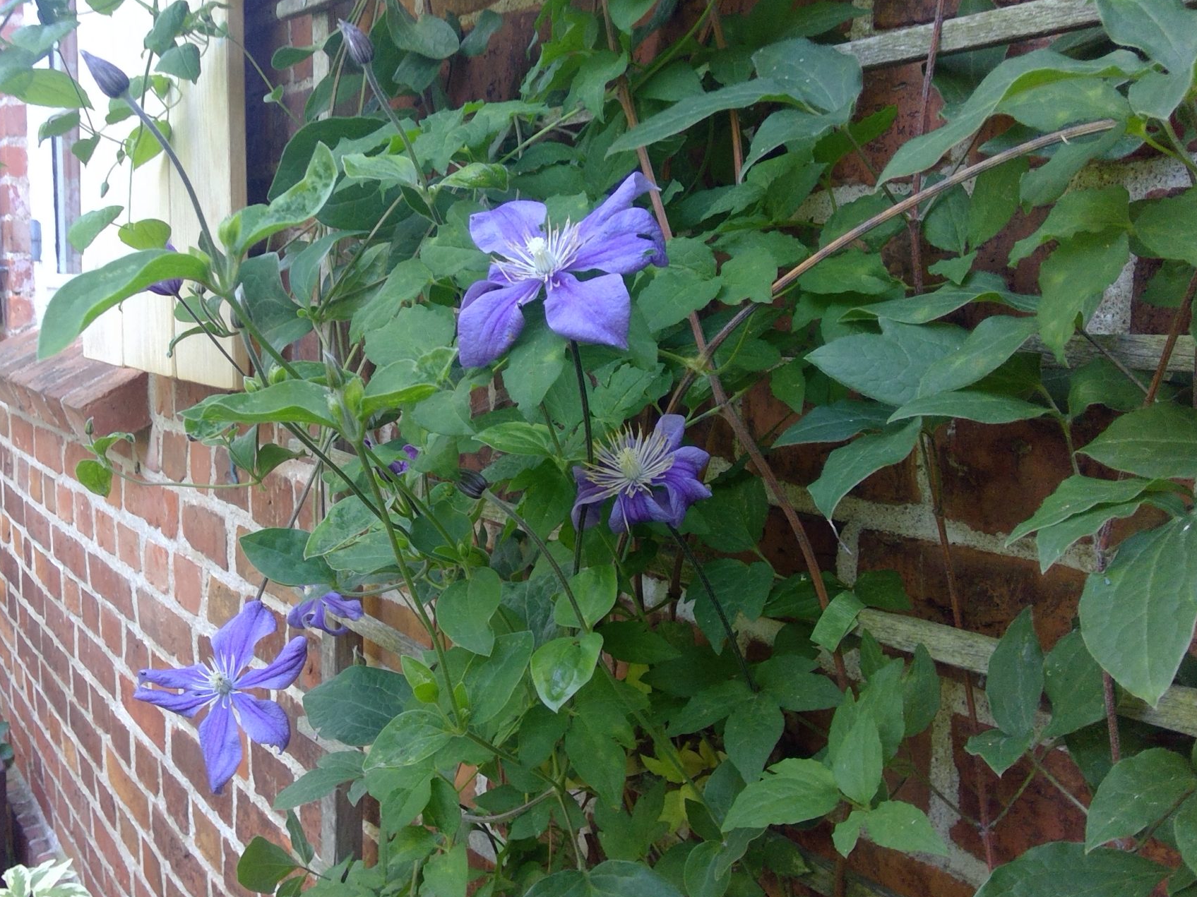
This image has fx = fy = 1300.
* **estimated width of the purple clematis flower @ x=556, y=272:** 0.113 m.
